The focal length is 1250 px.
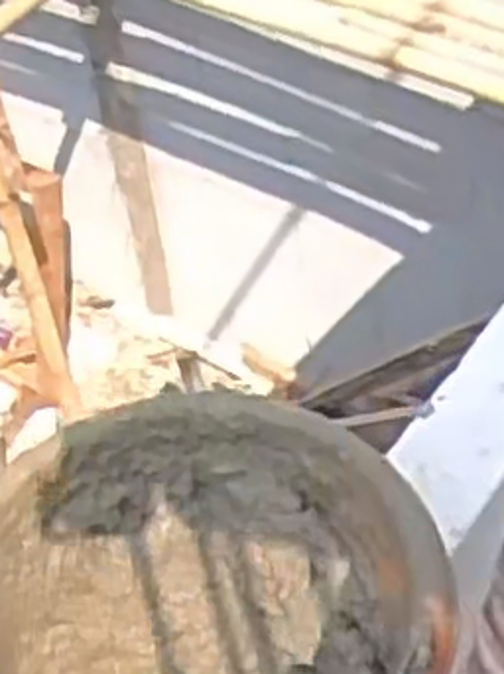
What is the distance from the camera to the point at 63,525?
25.55 inches

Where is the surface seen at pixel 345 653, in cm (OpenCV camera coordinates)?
(4.4, 14.9, 59.5)

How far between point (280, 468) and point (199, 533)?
6.0cm

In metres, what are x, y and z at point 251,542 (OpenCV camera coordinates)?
(-0.001, 0.107, 0.653)

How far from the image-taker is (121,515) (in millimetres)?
662

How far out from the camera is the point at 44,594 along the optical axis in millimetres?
645

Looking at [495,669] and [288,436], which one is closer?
[495,669]

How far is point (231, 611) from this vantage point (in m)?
0.67

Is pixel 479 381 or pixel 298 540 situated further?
pixel 479 381

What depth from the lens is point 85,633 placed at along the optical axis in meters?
0.67

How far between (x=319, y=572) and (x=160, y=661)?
4.04 inches

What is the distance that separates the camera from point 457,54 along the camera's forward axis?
2655 mm

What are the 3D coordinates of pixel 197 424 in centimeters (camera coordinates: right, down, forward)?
(-2.8, 4.6, 65.6)

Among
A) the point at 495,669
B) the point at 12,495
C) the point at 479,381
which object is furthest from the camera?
the point at 479,381

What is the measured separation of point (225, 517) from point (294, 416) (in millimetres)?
68

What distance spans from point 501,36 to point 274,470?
7.300 feet

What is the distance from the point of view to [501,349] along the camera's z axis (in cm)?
89.7

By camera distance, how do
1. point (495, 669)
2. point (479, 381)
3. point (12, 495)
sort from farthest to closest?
1. point (479, 381)
2. point (12, 495)
3. point (495, 669)

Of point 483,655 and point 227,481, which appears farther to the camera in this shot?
point 227,481

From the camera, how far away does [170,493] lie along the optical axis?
666mm

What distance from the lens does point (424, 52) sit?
8.703 feet

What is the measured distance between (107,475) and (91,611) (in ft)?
0.24

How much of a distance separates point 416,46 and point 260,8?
0.41 meters
